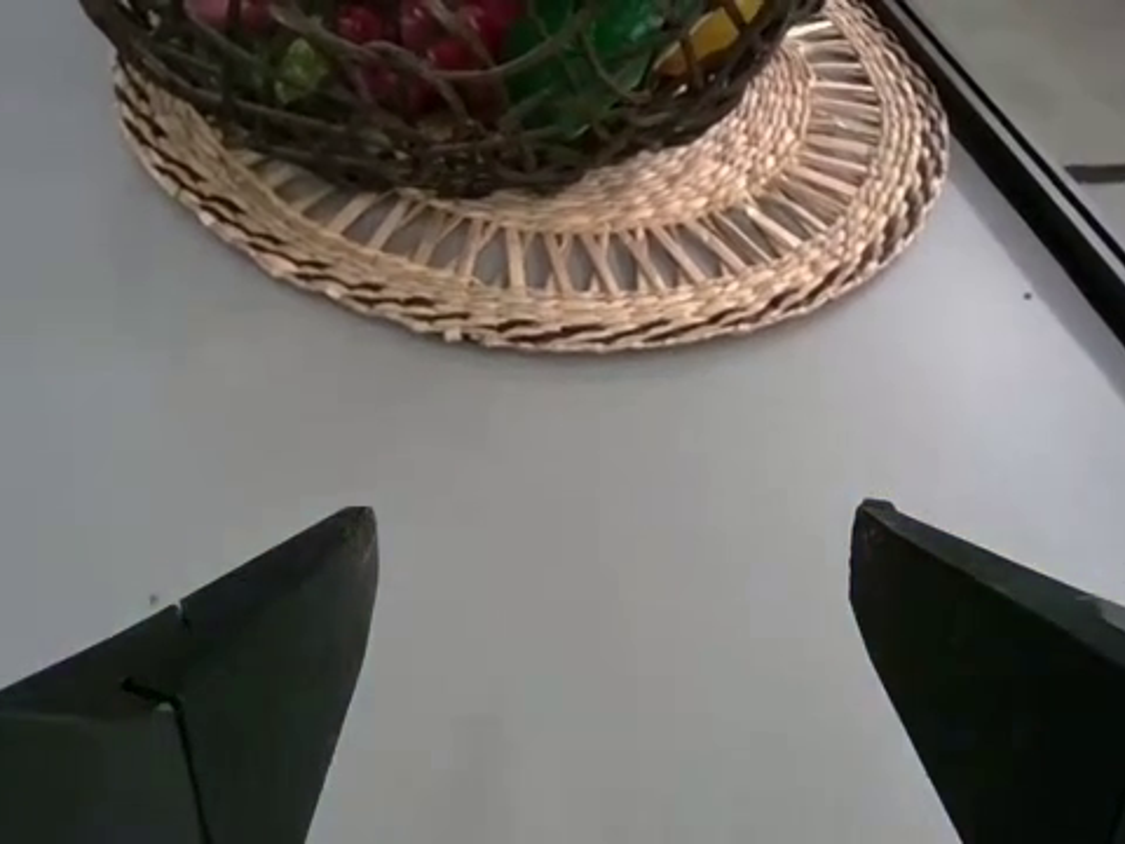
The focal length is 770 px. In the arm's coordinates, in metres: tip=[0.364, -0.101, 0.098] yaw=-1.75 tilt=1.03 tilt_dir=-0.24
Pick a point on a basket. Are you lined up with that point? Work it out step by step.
Basket: pixel (455, 97)
Going straight down, the gripper lands at: (556, 740)
Error right in the image ~ -0.037 m
Error up in the image ~ 0.142 m
Image right, in the arm's axes = (cos(yaw), sin(yaw)) = (cos(-1.75), sin(-1.75)) = (-0.178, -0.984)
Image up, in the arm's axes = (-sin(yaw), cos(yaw)) = (0.984, -0.178)
Move = error right * image right + error up * image up = -0.037 * (-0.178, -0.984) + 0.142 * (0.984, -0.178) = (0.146, 0.011) m
Target = tip + move = (0.364, -0.101) + (0.146, 0.011) = (0.510, -0.090) m
Length of the move = sqrt(0.146**2 + 0.011**2) = 0.146 m
Lined up (within 0.02 m)? 0.146 >= 0.02, so no
